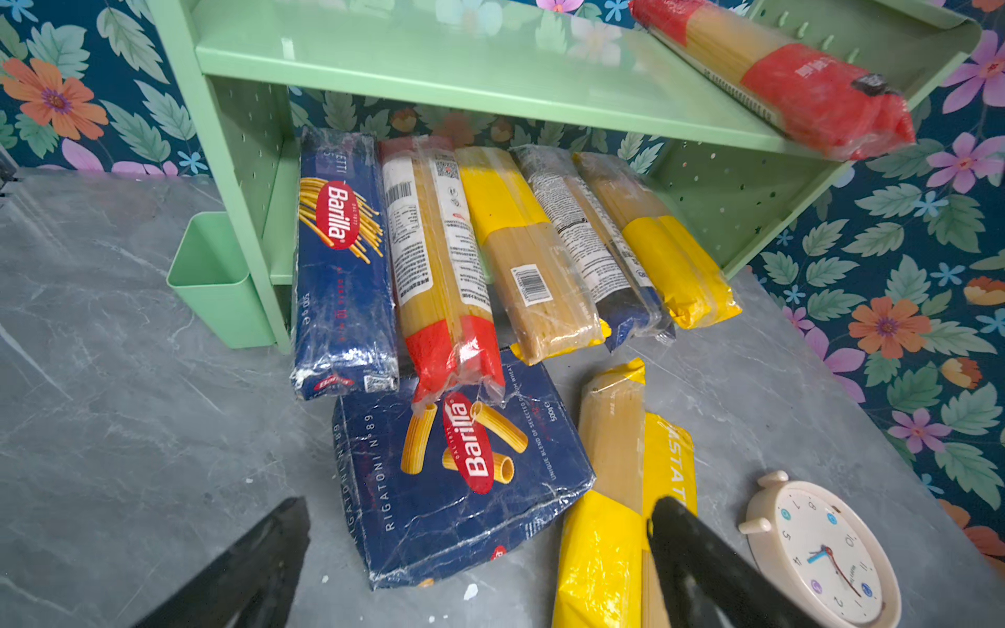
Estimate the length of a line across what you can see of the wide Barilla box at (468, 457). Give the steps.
Real size: about 20.4 cm
Edge pixels: (344, 506), (570, 419)
Size in the image = sqrt((570 - 344)^2 + (506 - 419)^2) = 242 px
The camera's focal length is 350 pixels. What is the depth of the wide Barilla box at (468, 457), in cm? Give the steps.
Distance from the camera = focal length * real size / size in the image = 350 * 20.4 / 242 = 29.5 cm
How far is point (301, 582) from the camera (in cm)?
27.9
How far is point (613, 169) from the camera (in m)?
0.449
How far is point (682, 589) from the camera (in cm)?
7.9
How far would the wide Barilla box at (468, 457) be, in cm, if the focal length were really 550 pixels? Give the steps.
Distance from the camera = focal length * real size / size in the image = 550 * 20.4 / 242 = 46.4 cm
